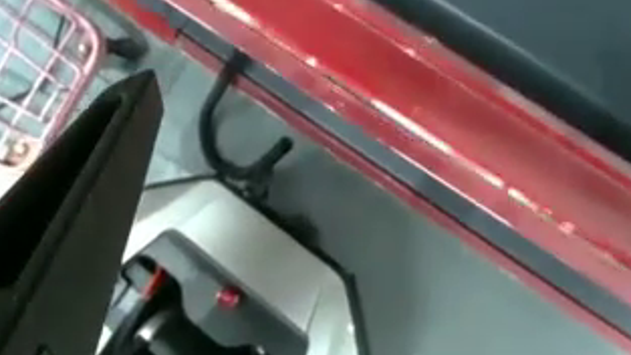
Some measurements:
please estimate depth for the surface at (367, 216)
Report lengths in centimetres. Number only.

100.0

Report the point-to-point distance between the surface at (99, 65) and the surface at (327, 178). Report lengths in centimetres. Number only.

41.0

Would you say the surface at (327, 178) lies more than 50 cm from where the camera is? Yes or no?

yes

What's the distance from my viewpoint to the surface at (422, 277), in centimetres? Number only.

98.5

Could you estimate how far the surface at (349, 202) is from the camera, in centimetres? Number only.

100.7

